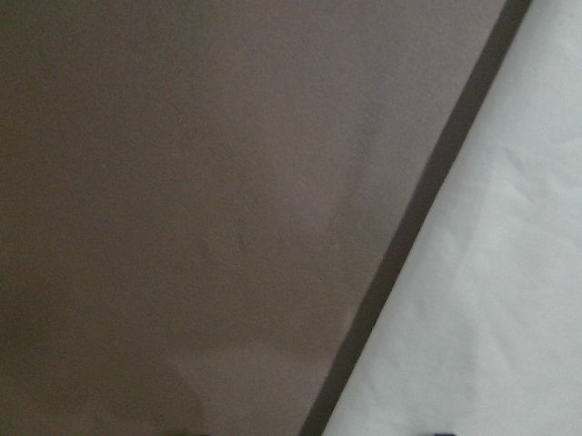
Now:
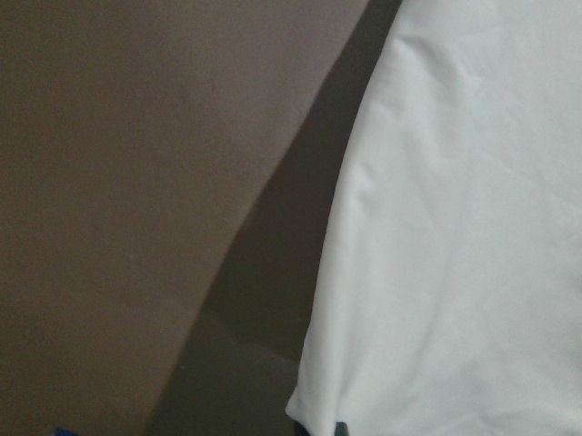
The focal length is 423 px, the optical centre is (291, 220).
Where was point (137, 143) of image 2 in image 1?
[148, 314]
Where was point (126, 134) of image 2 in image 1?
[135, 303]
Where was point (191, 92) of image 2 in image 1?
[214, 247]
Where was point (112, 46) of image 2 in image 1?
[117, 199]
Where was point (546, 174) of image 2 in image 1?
out of view
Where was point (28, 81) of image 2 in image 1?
[15, 247]
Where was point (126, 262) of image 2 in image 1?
out of view
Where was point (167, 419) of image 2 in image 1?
out of view
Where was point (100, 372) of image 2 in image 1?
out of view
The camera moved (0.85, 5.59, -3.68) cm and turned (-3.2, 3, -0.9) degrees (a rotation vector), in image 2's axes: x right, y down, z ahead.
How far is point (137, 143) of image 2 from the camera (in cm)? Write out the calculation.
In image 1: (148, 314)
Lens distortion: small
Without the rotation = (148, 314) rotated by (3.2, -3, 0.9) degrees = (123, 289)
Shift in y = 289 - 143 = 146 px
Pixels from centre = 289 - 220 = 69 px
Depth = (focal length × move down - pixels from centre × move ahead) / shift = (423 × 5.59 - 69 × (-3.68)) / 146 = (2364.57 - (-253.92)) / 146 = 2618.49 / 146 = 17.9 cm
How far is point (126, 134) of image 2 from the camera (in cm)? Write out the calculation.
In image 1: (135, 303)
Lens distortion: small
Without the rotation = (135, 303) rotated by (3.2, -3, 0.9) degrees = (110, 278)
Shift in y = 278 - 134 = 144 px
Pixels from centre = 278 - 220 = 58 px
Depth = (focal length × move down - pixels from centre × move ahead) / shift = (423 × 5.59 - 58 × (-3.68)) / 144 = (2364.57 - (-213.44)) / 144 = 2578.01 / 144 = 17.9 cm
